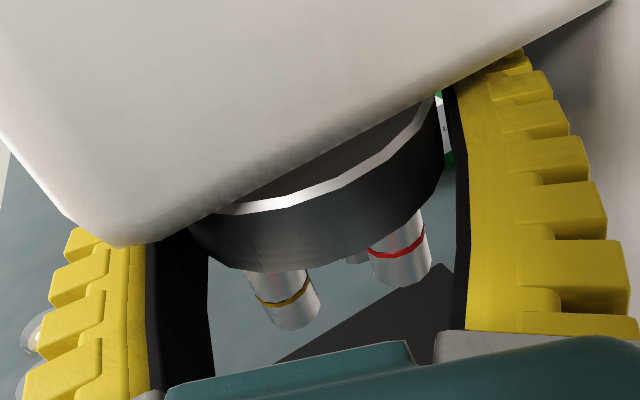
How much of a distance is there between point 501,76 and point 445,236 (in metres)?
0.377

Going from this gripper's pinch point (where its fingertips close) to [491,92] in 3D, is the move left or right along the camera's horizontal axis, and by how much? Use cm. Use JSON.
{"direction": "right", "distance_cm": 3.7}

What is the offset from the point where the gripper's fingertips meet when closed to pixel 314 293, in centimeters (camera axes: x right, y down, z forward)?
(0.0, 4.3, 0.5)

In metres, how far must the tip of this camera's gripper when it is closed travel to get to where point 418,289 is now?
0.154

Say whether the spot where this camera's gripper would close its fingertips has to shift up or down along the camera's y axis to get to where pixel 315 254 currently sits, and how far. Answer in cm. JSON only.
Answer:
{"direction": "down", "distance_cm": 2.7}

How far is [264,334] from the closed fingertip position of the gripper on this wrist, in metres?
0.339

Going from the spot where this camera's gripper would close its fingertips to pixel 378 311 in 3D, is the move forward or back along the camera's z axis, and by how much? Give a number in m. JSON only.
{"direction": "forward", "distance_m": 0.125}

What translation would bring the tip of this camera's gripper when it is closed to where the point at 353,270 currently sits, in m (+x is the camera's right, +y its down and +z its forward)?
(0.033, 0.083, 0.334)

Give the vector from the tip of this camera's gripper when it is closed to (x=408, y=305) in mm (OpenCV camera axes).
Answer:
(48, 71, 123)

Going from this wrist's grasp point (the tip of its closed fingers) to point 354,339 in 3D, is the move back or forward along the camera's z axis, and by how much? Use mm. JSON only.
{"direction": "forward", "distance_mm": 117}

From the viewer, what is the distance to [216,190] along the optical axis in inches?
3.24

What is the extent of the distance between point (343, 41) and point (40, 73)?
4.2 centimetres

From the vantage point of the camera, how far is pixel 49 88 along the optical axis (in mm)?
64

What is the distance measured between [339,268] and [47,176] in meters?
0.419

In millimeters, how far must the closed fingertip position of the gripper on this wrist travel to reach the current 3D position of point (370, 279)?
335

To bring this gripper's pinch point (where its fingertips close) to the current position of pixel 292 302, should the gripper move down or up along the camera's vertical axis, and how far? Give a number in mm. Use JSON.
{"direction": "down", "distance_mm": 44}

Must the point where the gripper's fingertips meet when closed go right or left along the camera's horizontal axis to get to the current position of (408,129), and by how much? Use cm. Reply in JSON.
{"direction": "right", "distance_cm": 1.9}

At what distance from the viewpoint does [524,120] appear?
3.65 inches

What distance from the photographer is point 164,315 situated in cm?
8.9

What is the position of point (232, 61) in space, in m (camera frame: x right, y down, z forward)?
(-0.013, -0.020, 0.072)
